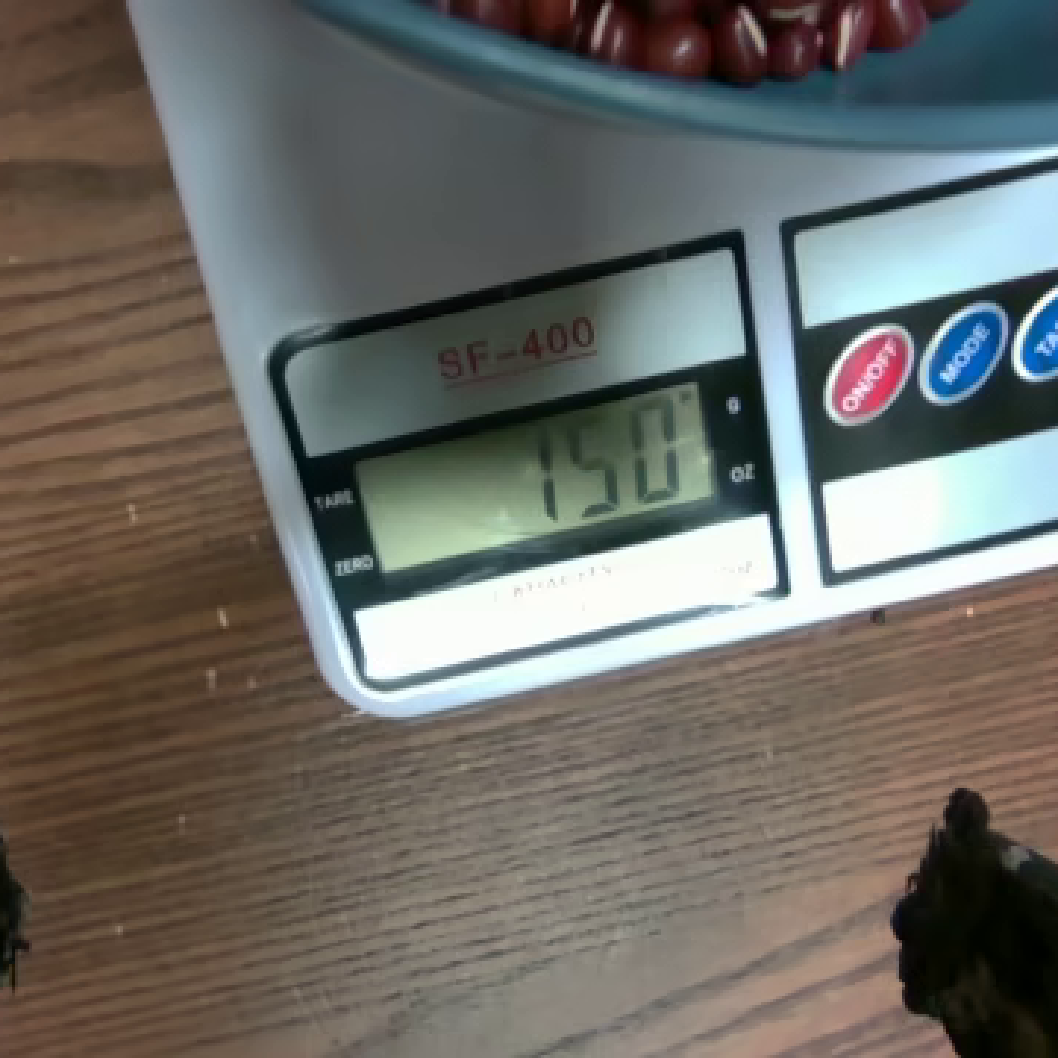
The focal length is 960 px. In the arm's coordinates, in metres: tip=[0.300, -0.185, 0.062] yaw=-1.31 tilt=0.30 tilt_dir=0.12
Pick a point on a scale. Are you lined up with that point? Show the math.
Scale: pixel (692, 395)
Spot straight below the gripper: (460, 690)
Error right in the image ≈ 0.033 m
Error up in the image ≈ 0.047 m
Image right, in the arm's axes = (cos(yaw), sin(yaw)) = (cos(-1.31), sin(-1.31)) = (0.258, -0.966)
Image up, in the arm's axes = (-sin(yaw), cos(yaw)) = (0.966, 0.258)
Move = error right · image right + error up · image up = 0.033 · (0.258, -0.966) + 0.047 · (0.966, 0.258) = (0.054, -0.020) m
Target = tip + move = (0.300, -0.185) + (0.054, -0.020) = (0.354, -0.205) m
Length of the move = √(0.054² + (-0.020)²) = 0.058 m
Lined up (within 0.02 m)? 0.058 ≥ 0.02, so no
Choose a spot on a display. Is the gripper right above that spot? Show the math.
Display: pixel (601, 465)
Spot straight below the gripper: (460, 690)
Error right in the image ≈ 0.021 m
Error up in the image ≈ 0.036 m
Image right, in the arm's axes = (cos(yaw), sin(yaw)) = (cos(-1.31), sin(-1.31)) = (0.258, -0.966)
Image up, in the arm's axes = (-sin(yaw), cos(yaw)) = (0.966, 0.258)
Move = error right · image right + error up · image up = 0.021 · (0.258, -0.966) + 0.036 · (0.966, 0.258) = (0.040, -0.011) m
Target = tip + move = (0.300, -0.185) + (0.040, -0.011) = (0.340, -0.196) m
Length of the move = √(0.040² + (-0.011)²) = 0.041 m
Lined up (within 0.02 m)? 0.041 ≥ 0.02, so no
